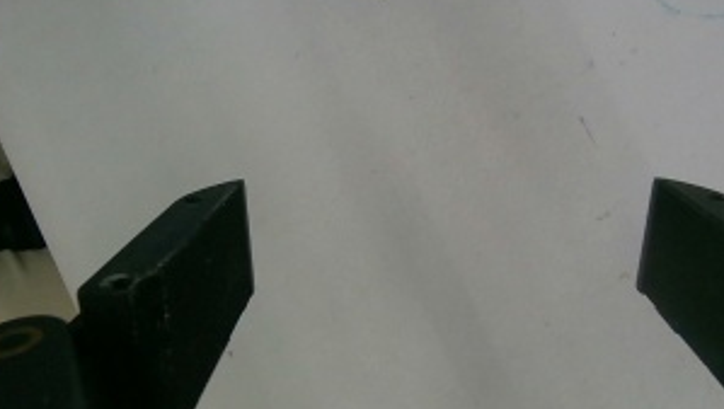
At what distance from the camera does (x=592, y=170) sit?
230 mm

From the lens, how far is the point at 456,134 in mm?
236

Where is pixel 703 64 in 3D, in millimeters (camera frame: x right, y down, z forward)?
(160, -66, 232)

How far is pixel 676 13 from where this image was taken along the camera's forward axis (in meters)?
0.23

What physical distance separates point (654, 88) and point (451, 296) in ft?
0.44

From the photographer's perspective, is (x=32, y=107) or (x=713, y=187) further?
(x=32, y=107)

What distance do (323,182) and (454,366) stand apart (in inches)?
3.85

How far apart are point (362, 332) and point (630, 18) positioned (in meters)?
0.19

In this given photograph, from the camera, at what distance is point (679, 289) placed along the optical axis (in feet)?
0.29

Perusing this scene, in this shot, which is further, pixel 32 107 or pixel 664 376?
pixel 32 107

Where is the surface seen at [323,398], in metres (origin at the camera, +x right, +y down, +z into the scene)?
(-0.016, 0.082, 0.228)

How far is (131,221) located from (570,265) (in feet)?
0.64

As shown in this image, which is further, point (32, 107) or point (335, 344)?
point (32, 107)

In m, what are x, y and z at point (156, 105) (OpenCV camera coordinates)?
(-0.094, -0.046, 0.246)

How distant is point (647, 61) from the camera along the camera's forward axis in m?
0.23

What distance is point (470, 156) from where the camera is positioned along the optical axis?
0.768 feet

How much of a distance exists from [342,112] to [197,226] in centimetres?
16.6

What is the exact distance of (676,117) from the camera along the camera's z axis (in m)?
0.23

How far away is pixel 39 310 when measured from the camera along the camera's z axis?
1.252 feet

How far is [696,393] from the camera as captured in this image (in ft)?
0.71

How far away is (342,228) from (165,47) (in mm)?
119
